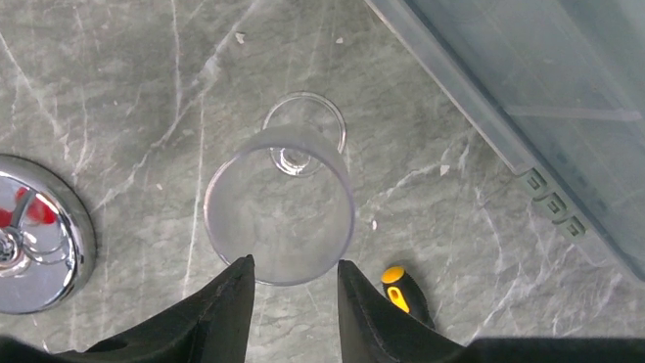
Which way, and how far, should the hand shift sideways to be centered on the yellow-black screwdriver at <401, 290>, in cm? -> 8.3 centimetres to the right.
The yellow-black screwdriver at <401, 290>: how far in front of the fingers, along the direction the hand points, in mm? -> 100 millimetres.
